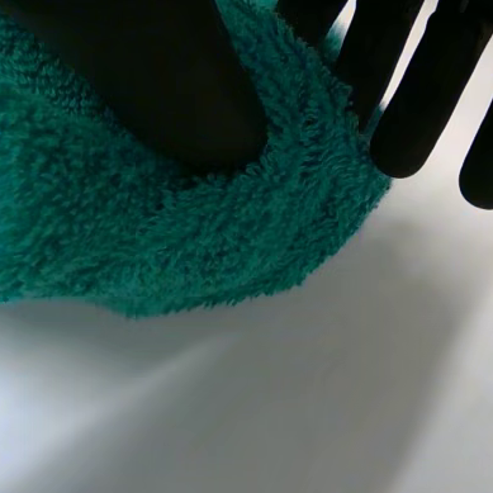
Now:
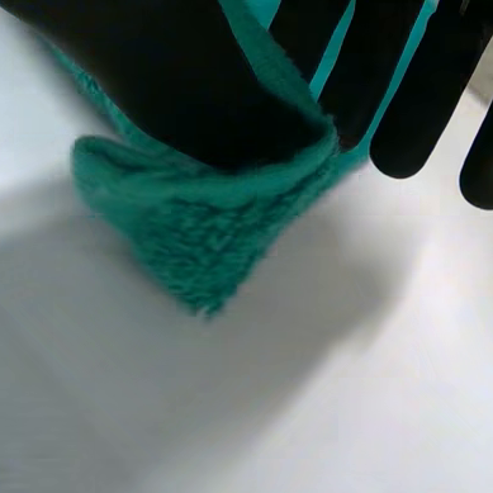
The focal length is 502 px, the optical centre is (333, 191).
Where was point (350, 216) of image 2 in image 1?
hidden
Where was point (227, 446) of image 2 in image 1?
[440, 324]
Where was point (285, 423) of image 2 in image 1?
[473, 312]
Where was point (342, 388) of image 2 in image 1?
out of view
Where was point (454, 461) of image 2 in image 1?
out of view
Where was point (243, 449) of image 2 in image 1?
[451, 326]
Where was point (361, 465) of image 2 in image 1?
out of view
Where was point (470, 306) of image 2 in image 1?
out of view
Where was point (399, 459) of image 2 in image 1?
out of view
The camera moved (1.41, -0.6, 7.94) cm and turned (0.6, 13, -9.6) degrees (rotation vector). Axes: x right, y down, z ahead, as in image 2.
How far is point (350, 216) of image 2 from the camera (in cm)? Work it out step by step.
In image 1: hidden, so can't triangulate
Depth by eye ≈ 21.5 cm
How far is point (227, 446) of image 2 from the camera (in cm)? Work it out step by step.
In image 1: (440, 324)
Lens distortion: small
Without the rotation = (440, 324) rotated by (-0.6, -13, 9.6) degrees = (302, 334)
Parallax in y = 334 − 446 = -112 px
Pixels from centre = 334 − 191 = 143 px
Depth = (focal length × move down − pixels from centre × move ahead) ÷ parallax = (502 × (-0.6) − 143 × 7.94) ÷ (-112) = (-301.2 − 1135.42) ÷ (-112) = -1436.62 ÷ (-112) = 12.8 cm
